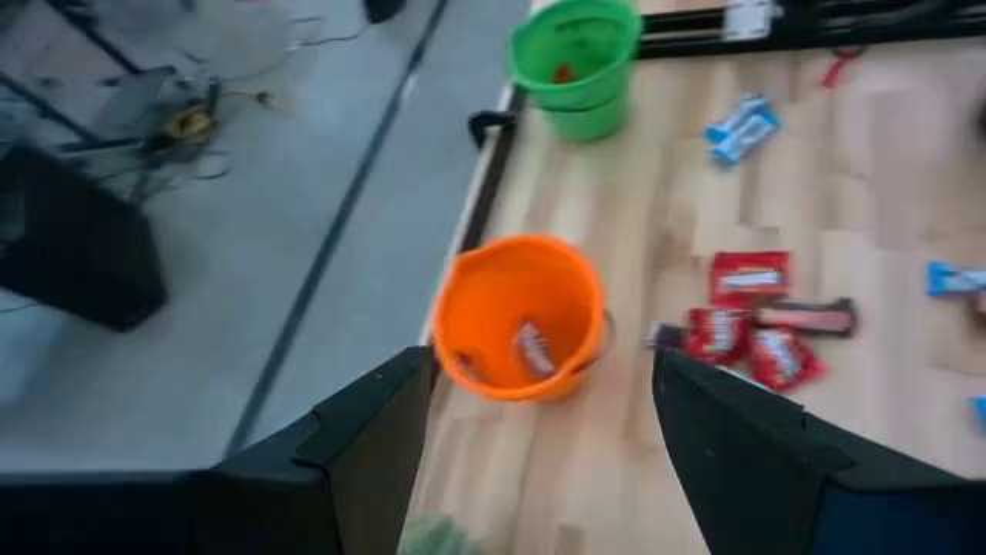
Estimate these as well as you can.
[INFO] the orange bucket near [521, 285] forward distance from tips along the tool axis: 0.427 metres.
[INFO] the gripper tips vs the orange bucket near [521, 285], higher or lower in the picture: Lower.
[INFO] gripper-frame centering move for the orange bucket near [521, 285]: Right by 0.015 metres, down by 0.139 metres.
